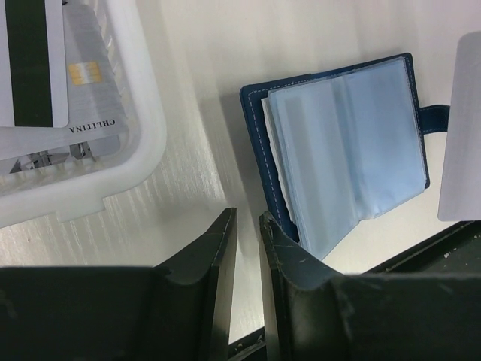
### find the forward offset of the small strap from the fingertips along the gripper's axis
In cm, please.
9.5 centimeters.

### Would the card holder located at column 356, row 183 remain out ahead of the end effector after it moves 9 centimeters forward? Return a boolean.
False

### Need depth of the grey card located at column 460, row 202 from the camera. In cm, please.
13.5 centimeters.

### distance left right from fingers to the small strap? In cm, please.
13.9 centimeters to the right.

